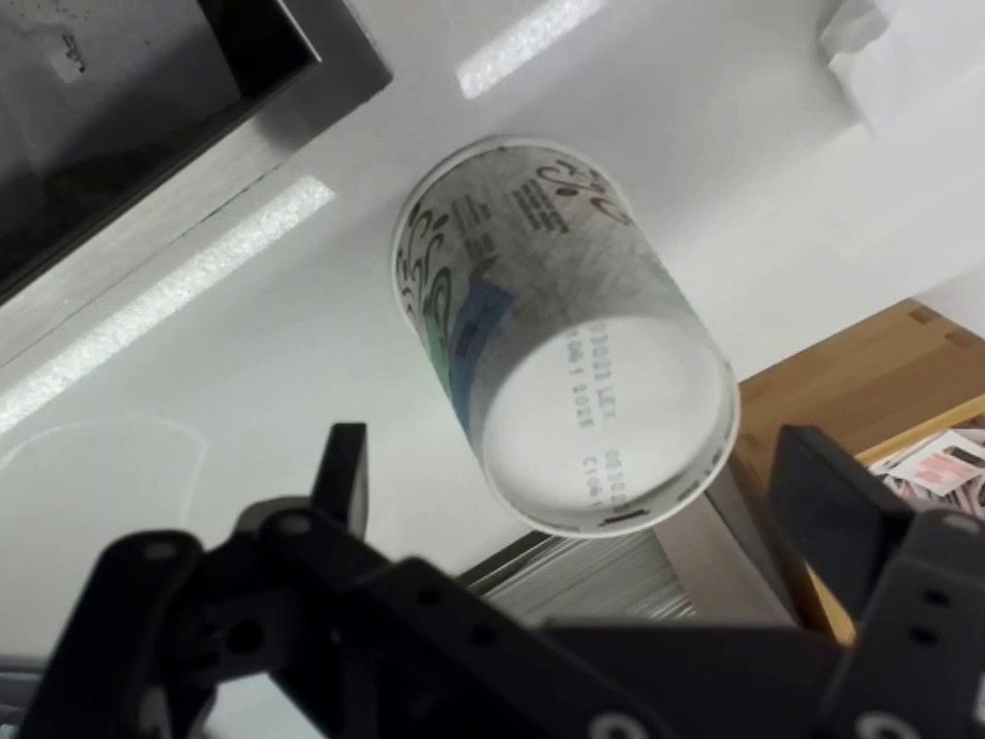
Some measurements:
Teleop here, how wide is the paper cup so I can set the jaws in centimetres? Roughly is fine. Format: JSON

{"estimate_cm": 6}

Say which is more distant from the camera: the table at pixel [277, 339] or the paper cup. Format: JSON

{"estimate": "table"}

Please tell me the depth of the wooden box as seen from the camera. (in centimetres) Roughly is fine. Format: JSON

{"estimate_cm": 27}

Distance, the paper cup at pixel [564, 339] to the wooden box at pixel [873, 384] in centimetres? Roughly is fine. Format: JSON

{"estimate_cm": 17}

